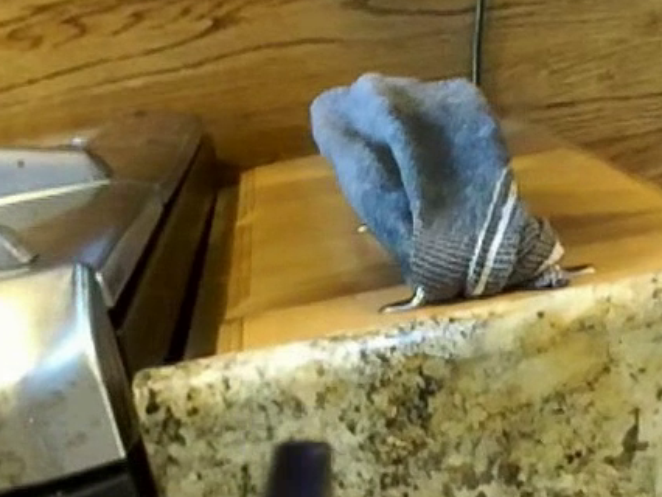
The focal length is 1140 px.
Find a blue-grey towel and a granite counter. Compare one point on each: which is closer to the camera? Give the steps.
Blue-grey towel: pixel (428, 174), depth ≈ 71.7 cm
Granite counter: pixel (581, 457), depth ≈ 57.9 cm
Compare the depths: 57.9 < 71.7
Answer: granite counter
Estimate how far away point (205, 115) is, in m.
1.433
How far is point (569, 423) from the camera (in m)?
0.571
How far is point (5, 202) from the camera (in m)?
0.840
